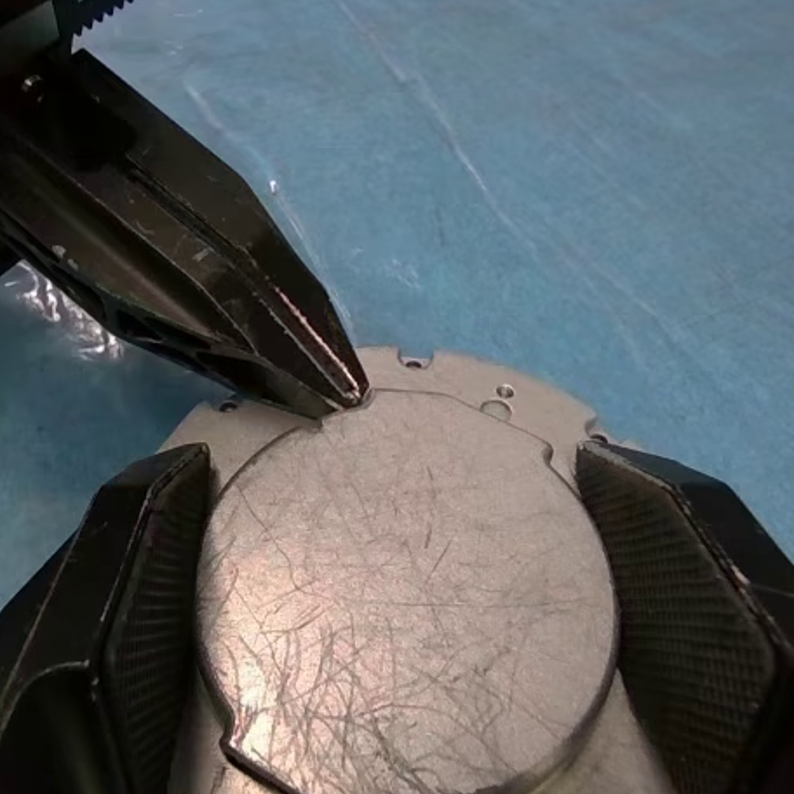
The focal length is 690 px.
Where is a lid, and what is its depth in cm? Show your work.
Pixel: (401, 582)
Edge pixels: (206, 657), (600, 546)
Apparent size = √((600 − 206)² + (657 − 546)²) = 409 px
True size ≈ 5.0 cm
Distance = focal length × true size ÷ apparent size = 690 × 5.0 ÷ 409 = 8.4 cm
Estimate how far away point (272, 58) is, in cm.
23.4
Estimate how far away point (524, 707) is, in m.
0.07
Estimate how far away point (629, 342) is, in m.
0.16
